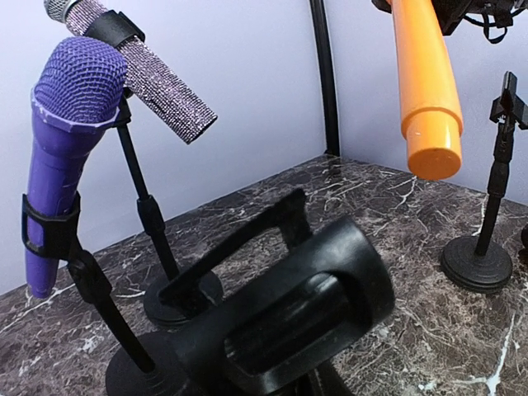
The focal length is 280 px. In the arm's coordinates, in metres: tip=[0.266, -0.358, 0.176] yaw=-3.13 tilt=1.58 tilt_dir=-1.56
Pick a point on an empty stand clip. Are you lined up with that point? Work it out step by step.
Empty stand clip: pixel (288, 317)
Spot straight below the gripper: below the picture
Offset right in the picture ≈ 0.011 m
Offset up in the picture ≈ -0.020 m (measured in the arm's xy plane; from this camera angle, the point appears above the landing spot)
Picture right, in the arm's axes = (cos(yaw), sin(yaw)) = (cos(-3.13), sin(-3.13)) = (-1.000, -0.012)
Picture up, in the arm's axes = (-sin(yaw), cos(yaw)) = (0.012, -1.000)
Move = offset right × picture right + offset up × picture up = 0.011 × (-1.000, -0.012) + (-0.020) × (0.012, -1.000) = (-0.011, 0.020) m
New position = tip + move = (0.266, -0.358) + (-0.011, 0.020) = (0.255, -0.338) m
Length of the move = √((-0.011)² + 0.020²) = 0.023 m
Lined up (within 0.02 m)? 0.023 ≥ 0.02, so no
